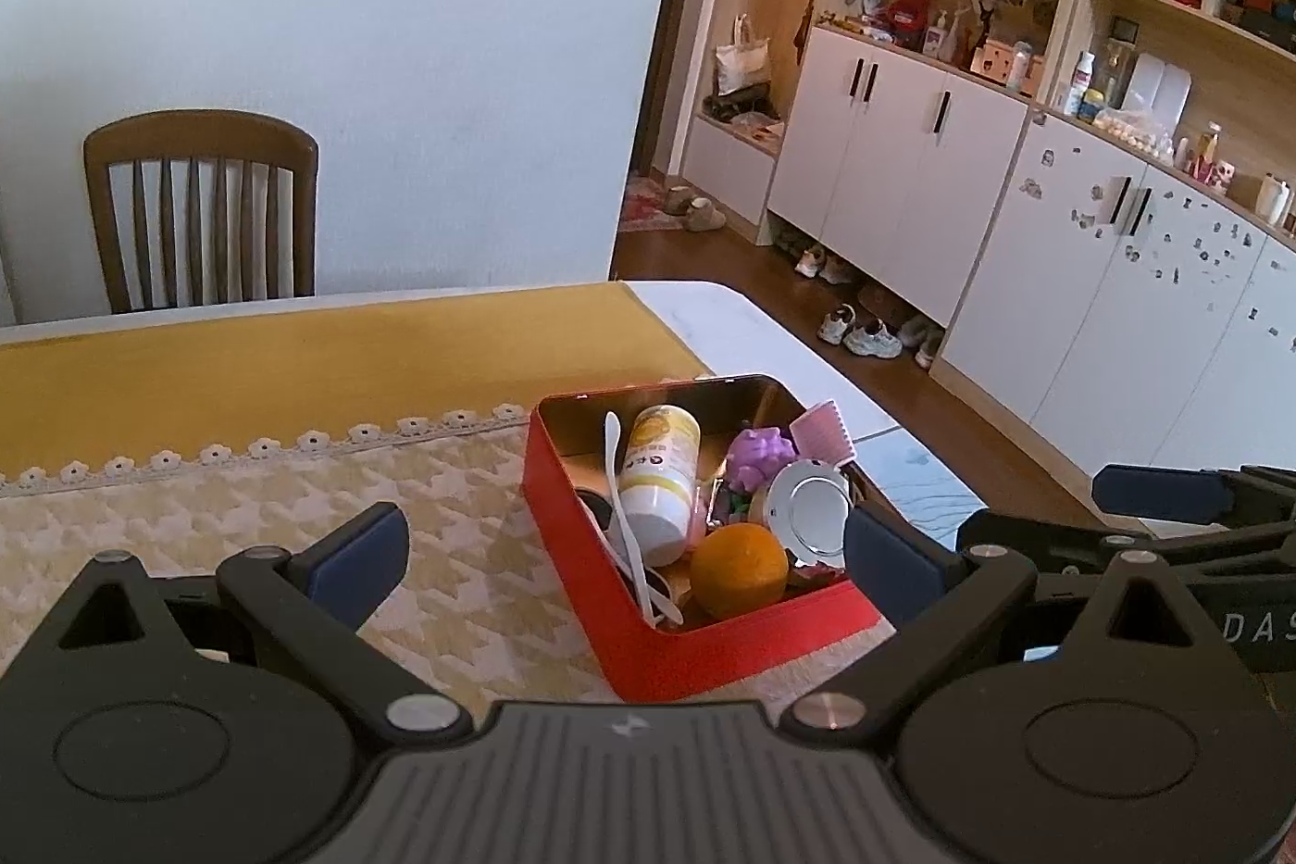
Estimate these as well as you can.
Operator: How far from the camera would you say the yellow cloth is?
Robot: 0.481 meters.
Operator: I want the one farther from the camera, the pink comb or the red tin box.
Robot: The pink comb.
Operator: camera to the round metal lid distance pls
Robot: 0.393 meters.
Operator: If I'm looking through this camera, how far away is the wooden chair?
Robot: 1.012 meters.
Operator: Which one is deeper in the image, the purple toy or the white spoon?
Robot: The purple toy.
